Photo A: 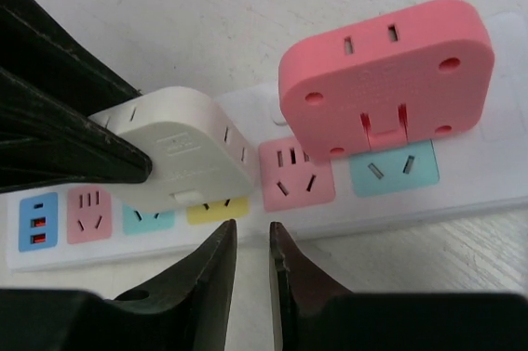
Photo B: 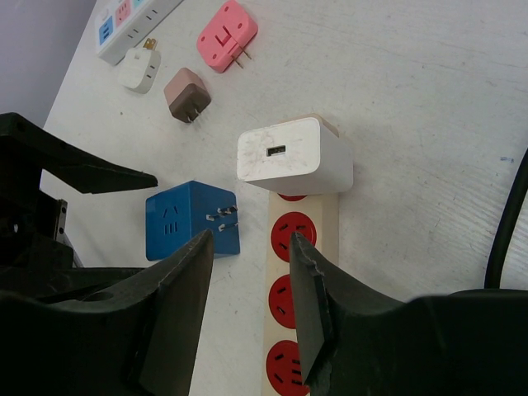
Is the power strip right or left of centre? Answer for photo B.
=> left
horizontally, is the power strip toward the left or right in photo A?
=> right
